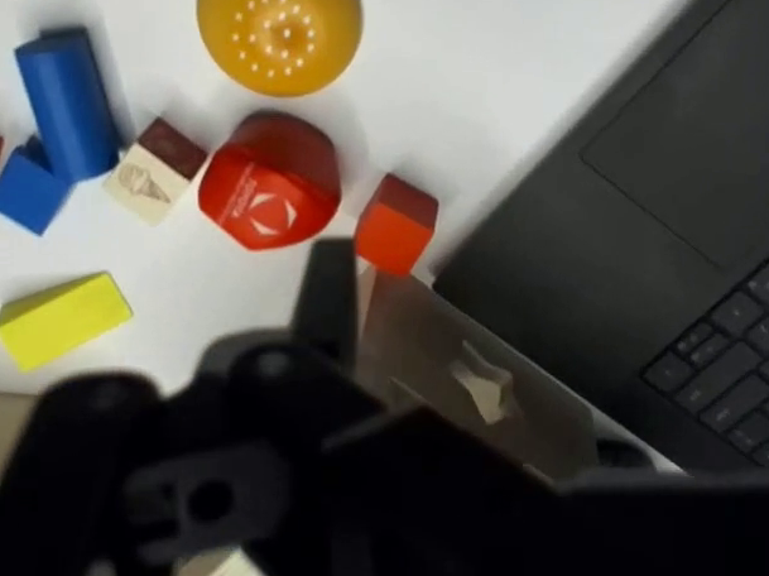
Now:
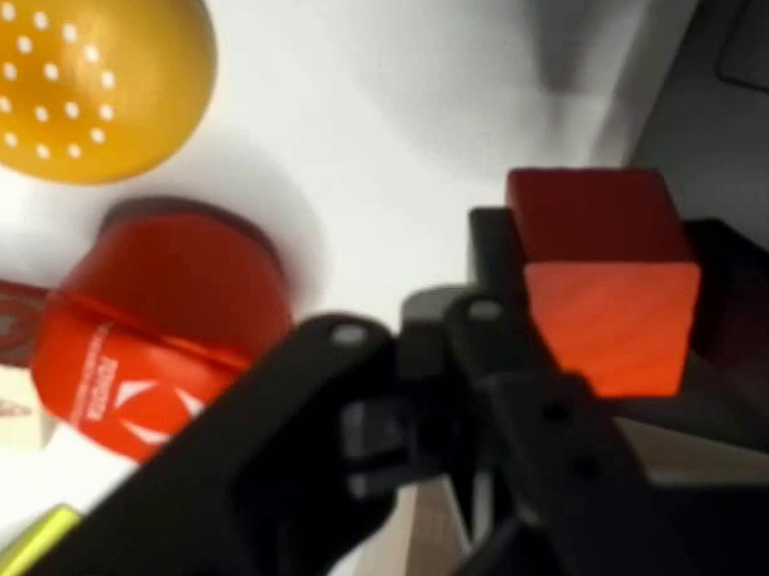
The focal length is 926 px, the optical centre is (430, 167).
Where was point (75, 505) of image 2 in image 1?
[114, 275]
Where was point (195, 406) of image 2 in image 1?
[292, 214]
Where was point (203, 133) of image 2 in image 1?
[330, 86]
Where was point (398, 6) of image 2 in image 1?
[447, 66]
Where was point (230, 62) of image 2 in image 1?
[355, 59]
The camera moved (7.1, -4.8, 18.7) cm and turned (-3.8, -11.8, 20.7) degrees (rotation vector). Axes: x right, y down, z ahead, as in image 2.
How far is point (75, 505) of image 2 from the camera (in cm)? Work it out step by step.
Match in image 1: (114, 275)
Lens distortion: small
With the camera's turn undone = (114, 275) rotated by (3.8, 11.8, -20.7) degrees = (358, 277)
Shift in x = 358 - 75 = 283 px
Pixels from centre = 358 - 430 = -72 px
Depth = (focal length · move right - pixels from centre · move ahead) / shift = (926 · 7.1 - (-72) · 18.7) / 283 = (6574.6 - (-1346.4)) / 283 = 7921 / 283 = 28.0 cm
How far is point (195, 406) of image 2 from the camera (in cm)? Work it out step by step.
Match in image 1: (292, 214)
Lens distortion: small
With the camera's turn undone = (292, 214) rotated by (3.8, 11.8, -20.7) degrees = (494, 165)
Shift in x = 494 - 195 = 299 px
Pixels from centre = 494 - 430 = 64 px
Depth = (focal length · move right - pixels from centre · move ahead) / shift = (926 · 7.1 - 64 · 18.7) / 299 = (6574.6 - 1196.8) / 299 = 5377.8 / 299 = 18.0 cm
